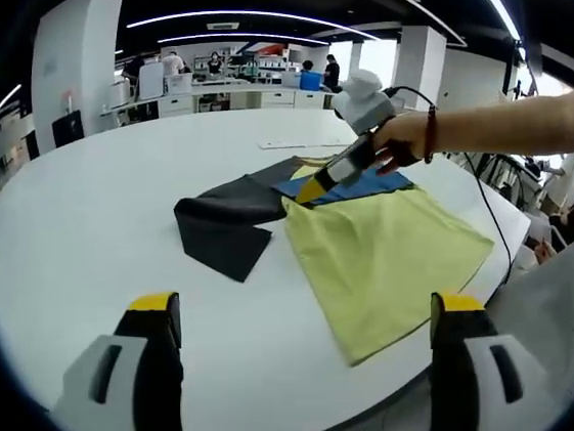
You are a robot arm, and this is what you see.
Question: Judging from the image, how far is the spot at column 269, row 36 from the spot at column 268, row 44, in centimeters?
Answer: 34.1

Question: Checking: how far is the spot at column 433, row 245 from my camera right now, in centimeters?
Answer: 29.1

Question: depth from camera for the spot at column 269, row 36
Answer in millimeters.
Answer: 5042

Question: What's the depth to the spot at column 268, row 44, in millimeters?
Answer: 5133

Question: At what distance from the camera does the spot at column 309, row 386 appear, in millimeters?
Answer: 145

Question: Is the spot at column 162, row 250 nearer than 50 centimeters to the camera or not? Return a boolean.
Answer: True

